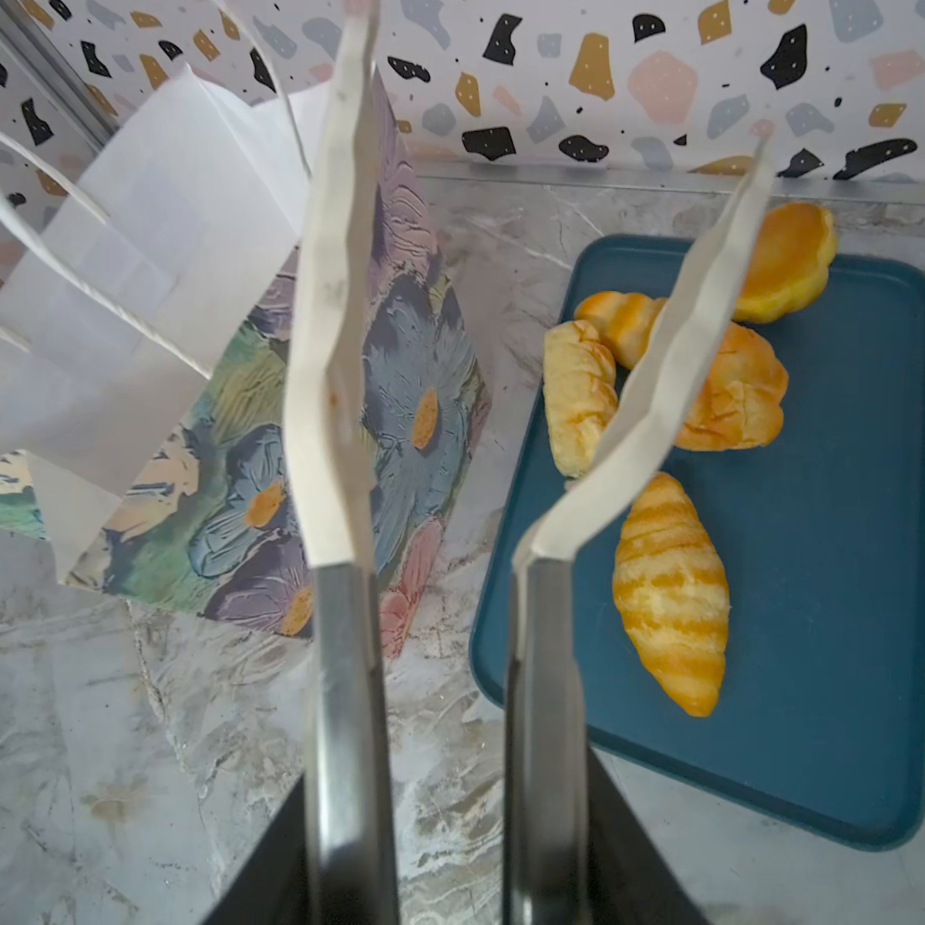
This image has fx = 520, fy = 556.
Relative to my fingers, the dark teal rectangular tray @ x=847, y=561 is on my right.
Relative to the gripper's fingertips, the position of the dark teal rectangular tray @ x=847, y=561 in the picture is higher.
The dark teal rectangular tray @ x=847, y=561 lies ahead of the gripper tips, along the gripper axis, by 21 cm.
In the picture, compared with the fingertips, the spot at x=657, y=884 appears lower.
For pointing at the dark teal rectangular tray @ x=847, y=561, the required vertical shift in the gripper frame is down.
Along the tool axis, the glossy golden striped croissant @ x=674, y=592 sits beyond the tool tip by 18 cm.
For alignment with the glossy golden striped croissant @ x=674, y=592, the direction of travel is right.
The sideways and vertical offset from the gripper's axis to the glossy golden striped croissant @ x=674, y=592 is 14 cm to the right and 12 cm down.
